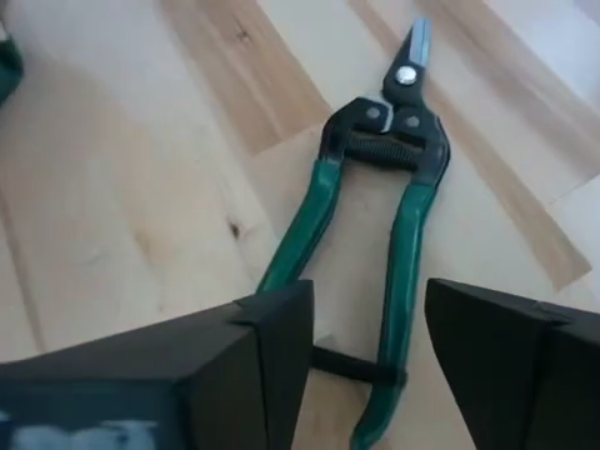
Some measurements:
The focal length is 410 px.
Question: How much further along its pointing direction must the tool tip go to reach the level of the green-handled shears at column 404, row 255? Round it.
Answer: About 1 inch

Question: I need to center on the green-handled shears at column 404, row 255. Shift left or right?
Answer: Right

